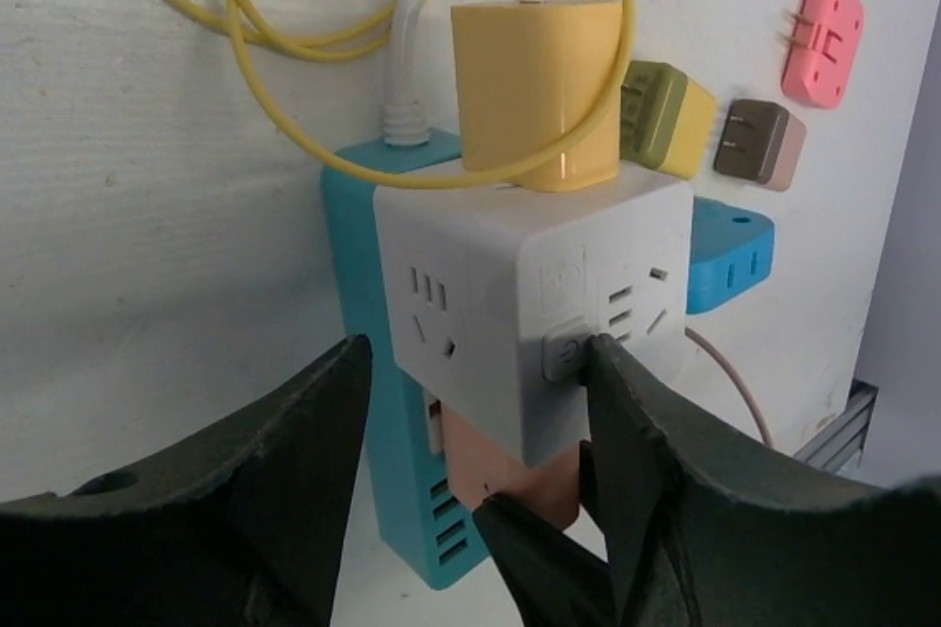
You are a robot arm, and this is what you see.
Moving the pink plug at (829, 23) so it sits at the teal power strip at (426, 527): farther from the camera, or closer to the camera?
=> Closer
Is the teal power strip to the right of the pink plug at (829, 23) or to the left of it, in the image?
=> Left
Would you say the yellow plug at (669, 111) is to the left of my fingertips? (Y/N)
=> N
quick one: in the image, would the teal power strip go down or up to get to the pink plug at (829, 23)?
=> Up
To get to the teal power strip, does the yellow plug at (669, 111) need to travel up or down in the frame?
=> Down
